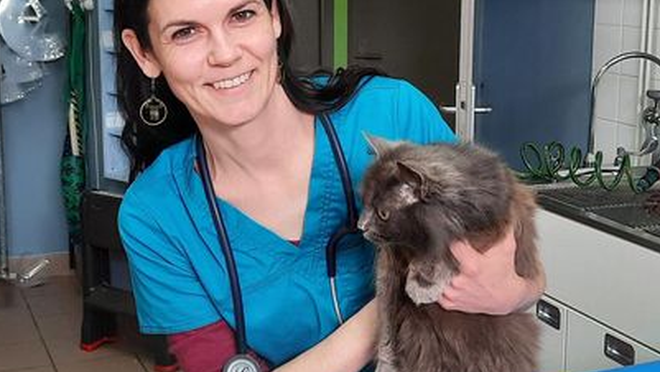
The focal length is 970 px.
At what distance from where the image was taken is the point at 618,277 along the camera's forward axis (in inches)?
90.4

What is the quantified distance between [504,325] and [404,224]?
0.60 feet

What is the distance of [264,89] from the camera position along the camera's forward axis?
126 cm

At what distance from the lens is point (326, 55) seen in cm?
559

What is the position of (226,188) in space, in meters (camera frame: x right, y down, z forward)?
(-0.14, 0.00, 1.35)

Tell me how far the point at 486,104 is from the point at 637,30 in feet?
1.73

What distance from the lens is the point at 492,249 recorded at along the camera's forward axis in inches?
45.9

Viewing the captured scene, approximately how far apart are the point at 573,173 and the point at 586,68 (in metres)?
0.62

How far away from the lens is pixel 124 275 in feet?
13.1

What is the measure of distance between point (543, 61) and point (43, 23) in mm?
2533

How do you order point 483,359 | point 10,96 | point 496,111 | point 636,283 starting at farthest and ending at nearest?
point 10,96
point 496,111
point 636,283
point 483,359

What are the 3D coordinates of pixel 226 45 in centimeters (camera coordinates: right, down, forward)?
(-13, -18, 122)

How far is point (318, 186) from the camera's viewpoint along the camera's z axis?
1.37m

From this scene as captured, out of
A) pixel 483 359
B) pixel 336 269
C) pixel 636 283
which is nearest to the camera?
pixel 483 359

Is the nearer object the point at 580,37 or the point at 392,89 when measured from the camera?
the point at 392,89

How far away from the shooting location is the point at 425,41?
5.23m

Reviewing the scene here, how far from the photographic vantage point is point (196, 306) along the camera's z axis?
1281 mm

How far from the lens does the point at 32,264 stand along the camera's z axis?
4.89m

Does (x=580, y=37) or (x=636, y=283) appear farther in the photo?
(x=580, y=37)

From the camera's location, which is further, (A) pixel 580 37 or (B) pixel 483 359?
(A) pixel 580 37

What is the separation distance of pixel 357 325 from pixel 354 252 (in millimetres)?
198

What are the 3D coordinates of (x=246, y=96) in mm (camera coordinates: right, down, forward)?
(-106, -113, 1237)

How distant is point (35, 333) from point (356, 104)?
3.04 m
